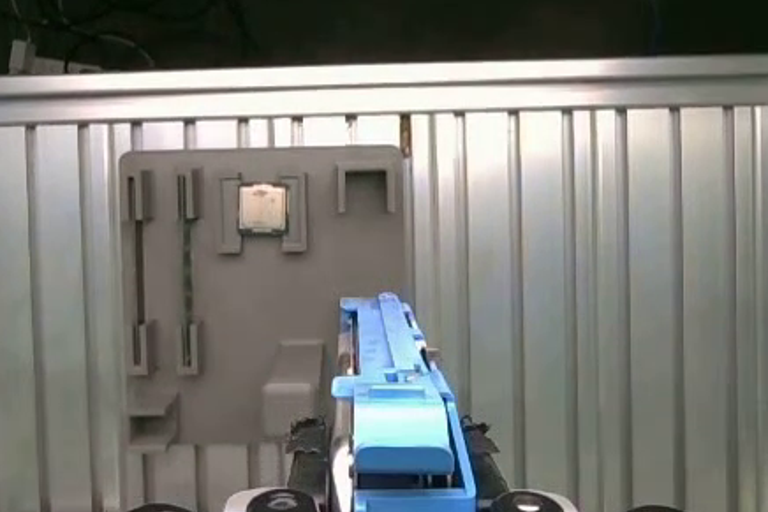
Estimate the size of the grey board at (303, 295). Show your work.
True size: about 20.2 cm
Edge pixels: (125, 301), (405, 293)
Apparent size = sqrt((405 - 125)^2 + (301 - 293)^2) = 280 px
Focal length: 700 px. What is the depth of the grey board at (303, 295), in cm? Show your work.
Distance from the camera = focal length * true size / apparent size = 700 * 20.2 / 280 = 50.5 cm
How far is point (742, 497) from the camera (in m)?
0.517
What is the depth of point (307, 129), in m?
0.515
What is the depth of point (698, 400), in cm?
51.6
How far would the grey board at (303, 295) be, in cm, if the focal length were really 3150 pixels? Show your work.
Distance from the camera = focal length * true size / apparent size = 3150 * 20.2 / 280 = 227.2 cm
